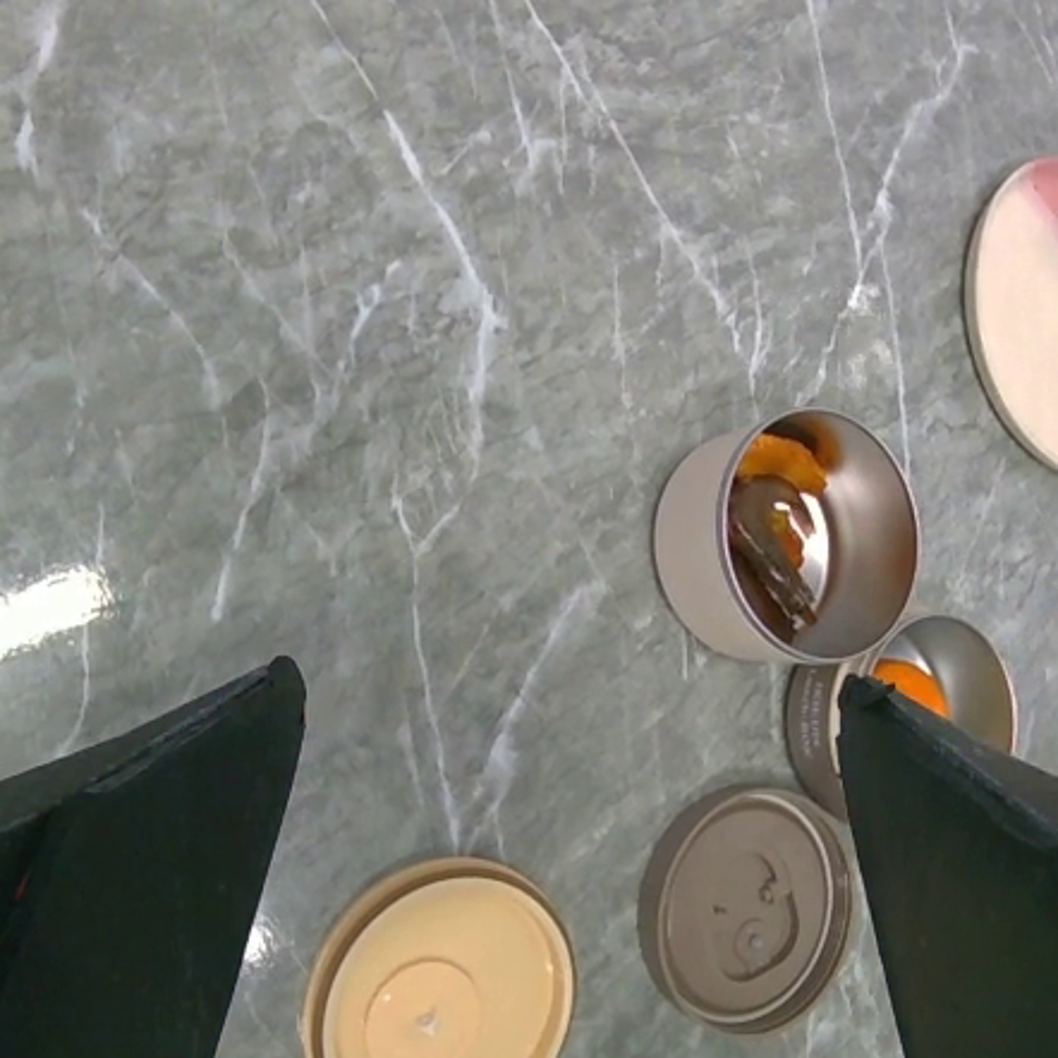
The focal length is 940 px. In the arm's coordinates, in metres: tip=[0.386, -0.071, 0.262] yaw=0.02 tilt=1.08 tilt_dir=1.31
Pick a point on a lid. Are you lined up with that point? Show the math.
Lid: at (441, 994)
Going straight down, the gripper lands at: (298, 694)
Offset right in the picture ≈ 0.061 m
Offset up in the picture ≈ -0.119 m
Picture right, in the arm's axes = (cos(yaw), sin(yaw)) = (cos(0.02), sin(0.02)) = (1.000, 0.020)
Picture up, in the arm's axes = (-sin(yaw), cos(yaw)) = (-0.020, 1.000)
Move = offset right · picture right + offset up · picture up = 0.061 · (1.000, 0.020) + (-0.119) · (-0.020, 1.000) = (0.063, -0.118) m
New position = tip + move = (0.386, -0.071) + (0.063, -0.118) = (0.449, -0.189) m
Distance to move = √(0.063² + (-0.118)²) = 0.134 m
Lined up (within 0.02 m)? 0.134 ≥ 0.02, so no
